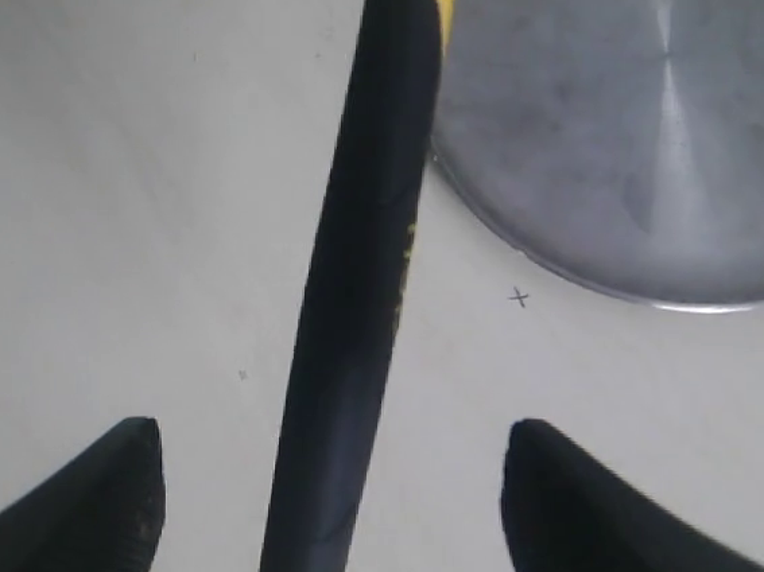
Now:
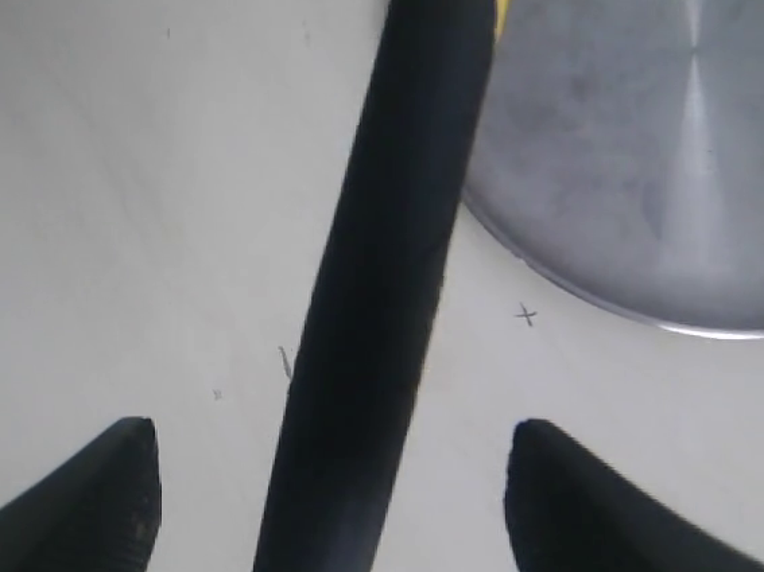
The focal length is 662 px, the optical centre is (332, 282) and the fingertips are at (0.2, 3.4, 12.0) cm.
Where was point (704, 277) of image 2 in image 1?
[688, 259]
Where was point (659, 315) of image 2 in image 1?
[648, 294]
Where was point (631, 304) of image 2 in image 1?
[619, 285]
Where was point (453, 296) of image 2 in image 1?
[447, 280]
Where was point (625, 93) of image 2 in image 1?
[605, 96]
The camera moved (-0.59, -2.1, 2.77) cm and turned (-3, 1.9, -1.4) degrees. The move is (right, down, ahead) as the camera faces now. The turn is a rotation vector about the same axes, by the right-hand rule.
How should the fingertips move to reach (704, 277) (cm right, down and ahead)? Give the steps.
Match in image 1: (688, 259)
Lens distortion: small
With the camera's turn undone = (688, 259) rotated by (3, -1.9, 1.4) degrees = (662, 233)
Parallax in y = 233 - 277 = -44 px
Pixels from centre = 233 - 282 = -49 px
Depth = (focal length * move down - pixels from centre * move ahead) / parallax = (662 * (-2.1) - (-49) * 2.77) / (-44) = (-1390.2 - (-135.73)) / (-44) = -1254.47 / (-44) = 28.5 cm
Right of the camera ≈ 15.8 cm
Down from the camera ≈ -0.2 cm
Offset = (right, down, depth) - fingertips = (15.8, -0.2, 28.5) - (0.2, 3.4, 12.0) = (15.6, -3.6, 16.5) cm
If I closed now, would that point be between the fingertips? no
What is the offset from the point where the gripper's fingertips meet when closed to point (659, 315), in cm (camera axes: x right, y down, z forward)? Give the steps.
Match in image 1: (648, 294)
Lens distortion: small
With the camera's turn undone = (648, 294) rotated by (3, -1.9, 1.4) degrees = (622, 267)
Parallax in y = 267 - 315 = -48 px
Pixels from centre = 267 - 282 = -15 px
Depth = (focal length * move down - pixels from centre * move ahead) / parallax = (662 * (-2.1) - (-15) * 2.77) / (-48) = (-1390.2 - (-41.55)) / (-48) = -1348.65 / (-48) = 28.1 cm
Right of the camera ≈ 13.7 cm
Down from the camera ≈ 1.4 cm
Offset = (right, down, depth) - fingertips = (13.7, 1.4, 28.1) - (0.2, 3.4, 12.0) = (13.5, -2.0, 16.1) cm
If I closed now, would that point be between the fingertips? no
